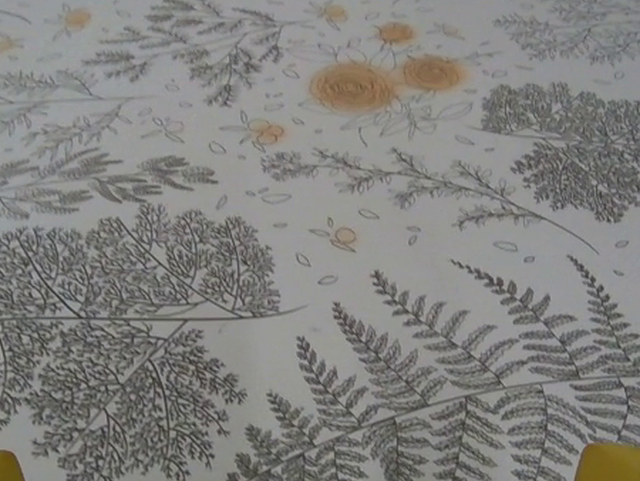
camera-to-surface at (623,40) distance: 30.6 cm.
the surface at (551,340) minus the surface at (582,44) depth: -12.0 cm.
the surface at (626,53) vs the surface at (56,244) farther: The surface at (626,53).
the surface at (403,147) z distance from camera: 24.0 cm.
